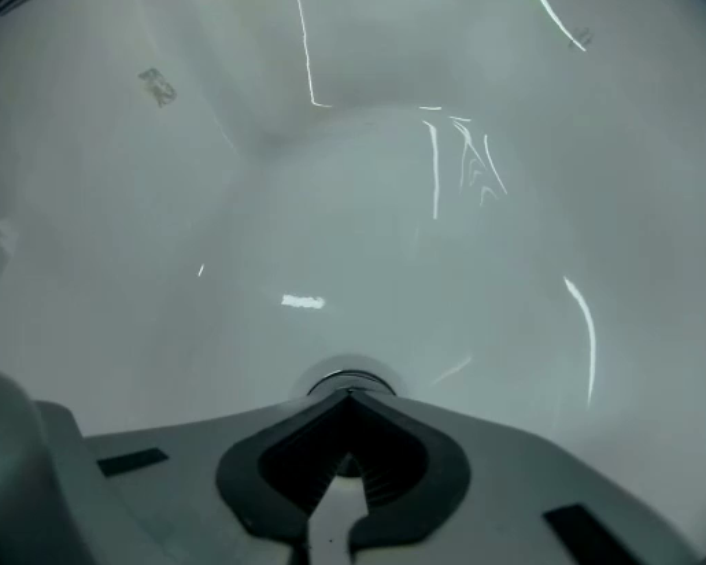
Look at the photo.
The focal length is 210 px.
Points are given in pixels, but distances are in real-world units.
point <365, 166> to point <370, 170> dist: 0.014 m.
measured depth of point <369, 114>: 0.399 m.
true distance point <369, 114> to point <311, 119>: 0.131 m.
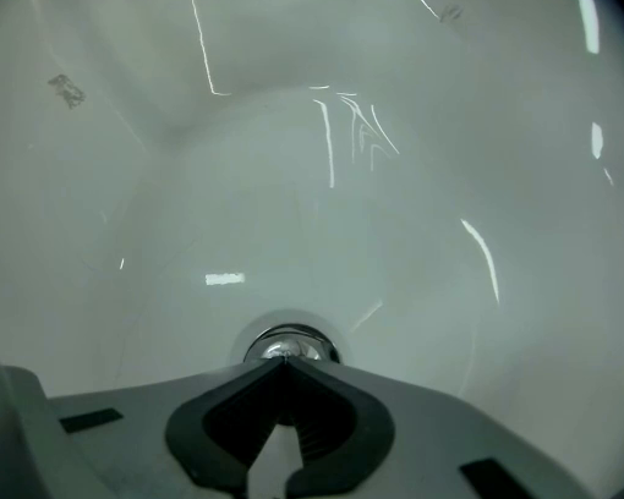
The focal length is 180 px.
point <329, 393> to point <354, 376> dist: 0.015 m.
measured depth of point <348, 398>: 0.067 m.
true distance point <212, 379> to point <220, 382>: 0.005 m.
